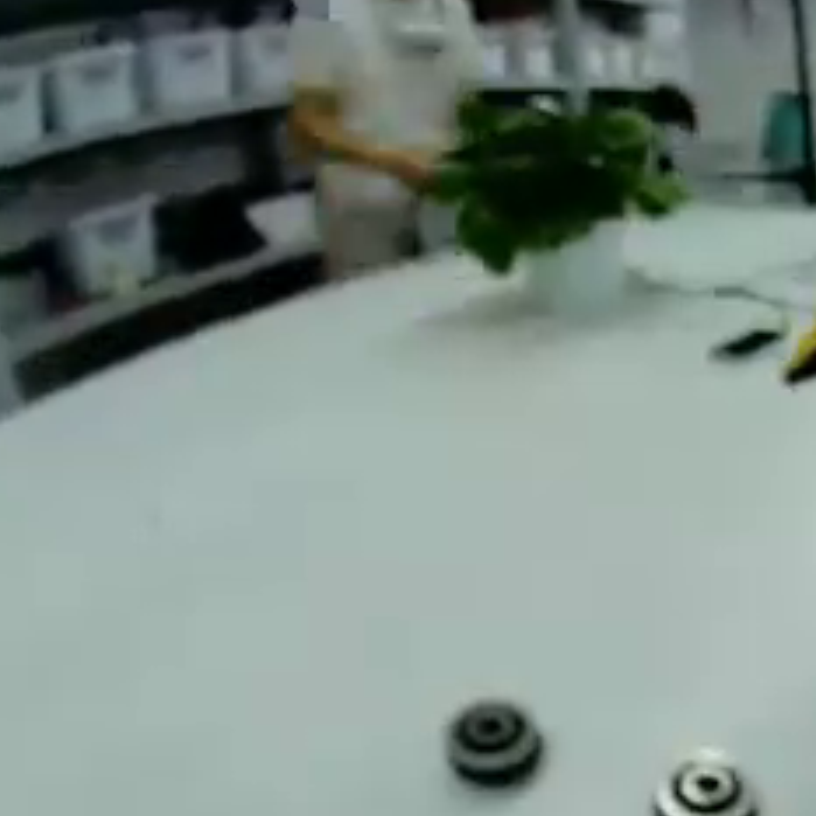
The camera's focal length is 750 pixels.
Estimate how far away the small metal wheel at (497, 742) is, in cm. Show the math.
True size ≈ 4.2 cm
Edges: (446, 742), (541, 742)
Size in pixels = 541 - 446 = 95 px
Distance = focal length · true size / size in pixels = 750 · 4.2 / 95 = 33.2 cm
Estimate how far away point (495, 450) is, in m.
0.631
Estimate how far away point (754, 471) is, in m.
0.544
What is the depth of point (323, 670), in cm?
40.5
